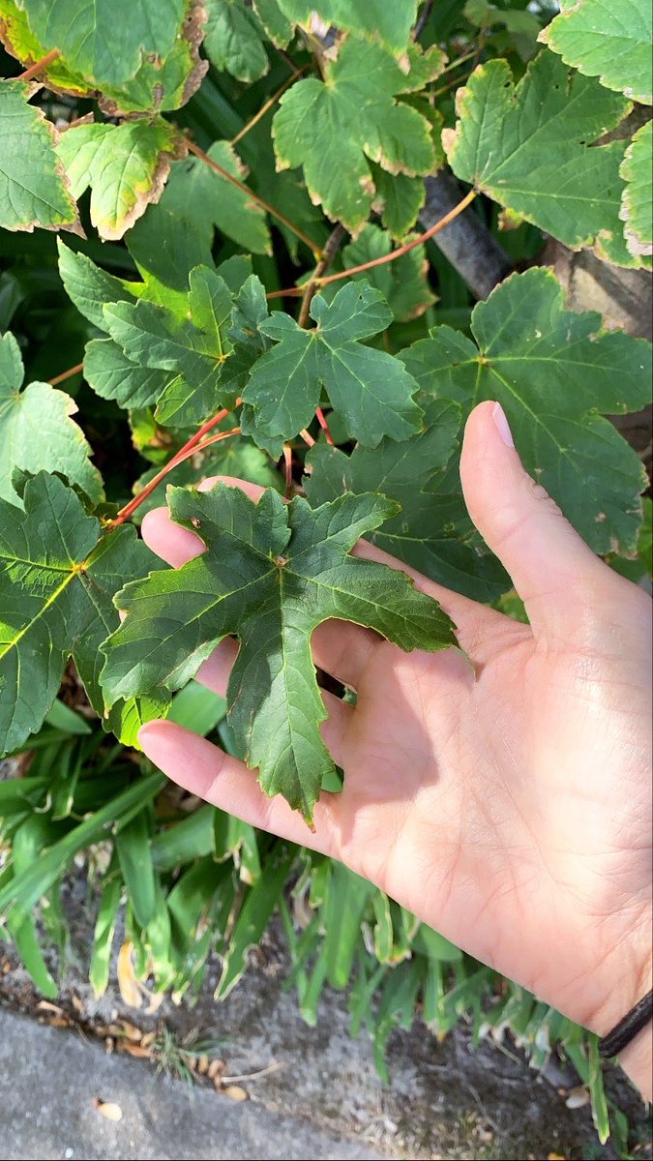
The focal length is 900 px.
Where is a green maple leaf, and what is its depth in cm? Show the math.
Position in the image: (266, 616)
Edges: (113, 697), (395, 509)
Apparent span = √((395 - 113)² + (697 - 509)²) = 339 px
Actual span ≈ 7.4 cm
Distance from the camera = focal length × actual span / apparent span = 900 × 7.4 / 339 = 19.6 cm
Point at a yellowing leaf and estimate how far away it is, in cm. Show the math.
Position in the image: (545, 150)
Edges: (475, 71), (634, 263)
Apparent span = √((634 - 475)² + (263 - 71)²) = 249 px
Actual span ≈ 6.2 cm
Distance from the camera = focal length × actual span / apparent span = 900 × 6.2 / 249 = 22.4 cm
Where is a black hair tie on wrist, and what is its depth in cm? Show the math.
Position in the image: (626, 1027)
Edges: (602, 1056), (652, 992)
Apparent span = √((652 - 602)² + (1056 - 992)²) = 81 px
Actual span ≈ 2.1 cm
Distance from the camera = focal length × actual span / apparent span = 900 × 2.1 / 81 = 23.3 cm
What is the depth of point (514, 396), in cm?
23.7
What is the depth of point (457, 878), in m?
0.238
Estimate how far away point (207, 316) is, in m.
0.211
